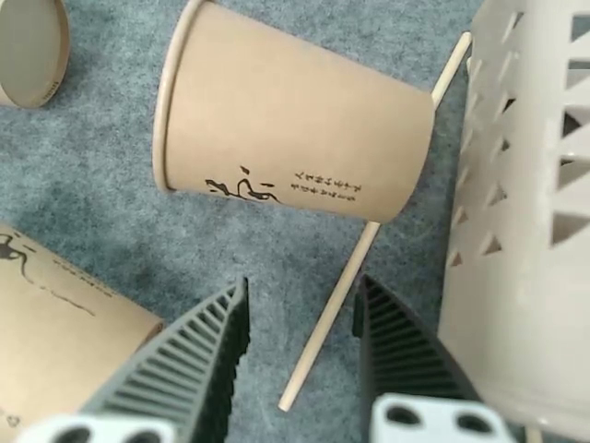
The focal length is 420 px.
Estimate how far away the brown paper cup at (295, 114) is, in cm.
13.4
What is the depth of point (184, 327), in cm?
10.4
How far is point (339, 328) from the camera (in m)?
0.177
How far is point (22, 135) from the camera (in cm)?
19.6
